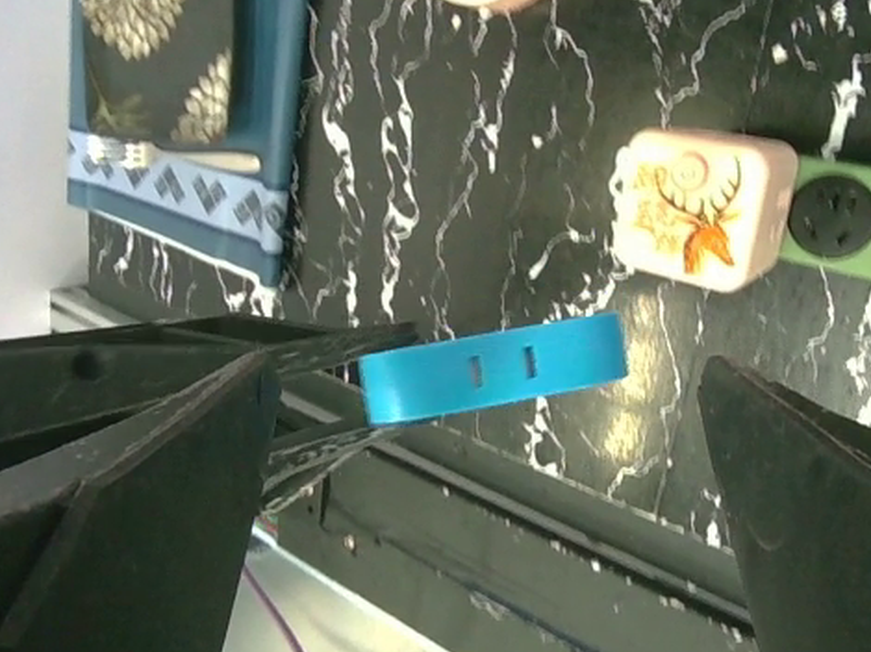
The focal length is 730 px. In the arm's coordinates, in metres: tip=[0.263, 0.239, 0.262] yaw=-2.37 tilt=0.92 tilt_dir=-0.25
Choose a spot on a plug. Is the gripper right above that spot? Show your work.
Plug: at (490, 365)
Going straight down, the gripper lands at: (536, 349)
Error right in the image ≈ -0.007 m
Error up in the image ≈ -0.003 m
Image right, in the arm's axes = (cos(yaw), sin(yaw)) = (cos(-2.37), sin(-2.37)) = (-0.717, -0.697)
Image up, in the arm's axes = (-sin(yaw), cos(yaw)) = (0.697, -0.717)
Move = error right × image right + error up × image up = -0.007 × (-0.717, -0.697) + (-0.003) × (0.697, -0.717) = (0.003, 0.007) m
Goal = tip + move = (0.263, 0.239) + (0.003, 0.007) = (0.266, 0.246) m
Length of the move = √(0.003² + 0.007²) = 0.008 m
Lined up (within 0.02 m)? 0.008 < 0.02, so yes
